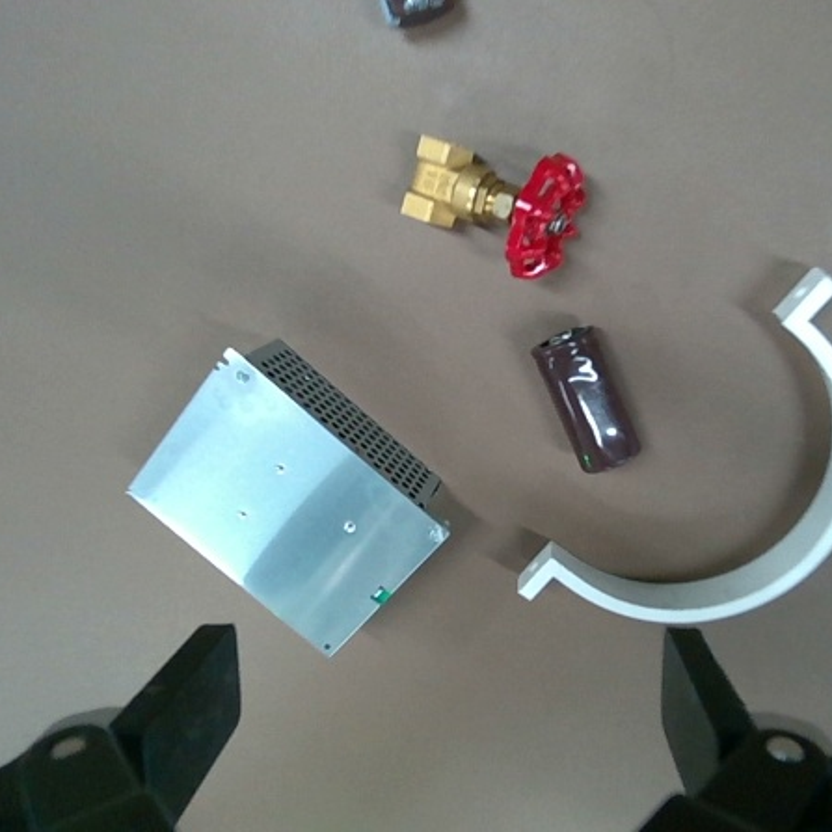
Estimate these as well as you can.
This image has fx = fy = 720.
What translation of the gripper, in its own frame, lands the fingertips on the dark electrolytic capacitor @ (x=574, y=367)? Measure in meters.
Right 0.04 meters, up 0.06 meters and forward 0.15 meters
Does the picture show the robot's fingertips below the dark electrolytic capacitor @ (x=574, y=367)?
Yes
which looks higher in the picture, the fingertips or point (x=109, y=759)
The fingertips
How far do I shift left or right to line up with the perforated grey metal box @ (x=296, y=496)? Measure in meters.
Left 0.08 meters
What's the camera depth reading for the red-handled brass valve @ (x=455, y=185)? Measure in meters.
0.30 meters
